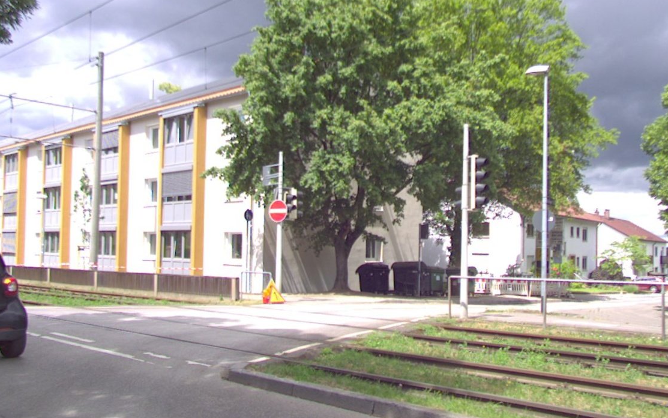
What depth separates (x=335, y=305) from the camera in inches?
636

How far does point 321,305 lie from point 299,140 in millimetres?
6511

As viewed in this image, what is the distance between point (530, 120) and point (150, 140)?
19.0 metres

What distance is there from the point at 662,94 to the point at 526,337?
19.5 meters

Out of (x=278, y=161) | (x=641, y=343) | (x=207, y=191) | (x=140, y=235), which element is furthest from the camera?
(x=140, y=235)

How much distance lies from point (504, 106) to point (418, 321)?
2144 centimetres

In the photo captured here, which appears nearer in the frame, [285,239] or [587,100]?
[285,239]

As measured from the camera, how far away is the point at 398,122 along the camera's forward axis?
19978 mm

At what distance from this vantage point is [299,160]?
22.1m

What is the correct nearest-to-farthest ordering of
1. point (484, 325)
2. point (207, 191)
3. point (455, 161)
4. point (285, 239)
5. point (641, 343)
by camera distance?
point (641, 343) < point (484, 325) < point (455, 161) < point (285, 239) < point (207, 191)

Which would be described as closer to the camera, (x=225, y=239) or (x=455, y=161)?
(x=455, y=161)

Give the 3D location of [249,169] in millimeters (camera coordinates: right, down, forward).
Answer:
(-2879, -1313, 20671)

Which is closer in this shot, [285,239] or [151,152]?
[285,239]

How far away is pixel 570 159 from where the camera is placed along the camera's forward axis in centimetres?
3096

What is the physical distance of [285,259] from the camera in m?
25.3

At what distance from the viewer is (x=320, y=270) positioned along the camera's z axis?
26791mm

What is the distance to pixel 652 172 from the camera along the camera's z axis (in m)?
24.7

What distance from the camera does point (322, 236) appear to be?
23.5m

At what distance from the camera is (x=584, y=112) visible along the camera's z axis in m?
32.3

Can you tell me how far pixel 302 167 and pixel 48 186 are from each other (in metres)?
22.6

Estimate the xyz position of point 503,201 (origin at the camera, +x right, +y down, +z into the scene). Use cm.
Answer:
(1105, -47, 3883)

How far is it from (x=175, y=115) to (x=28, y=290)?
844 inches

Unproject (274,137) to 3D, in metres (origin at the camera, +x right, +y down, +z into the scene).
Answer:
(-2.00, -2.33, 20.21)
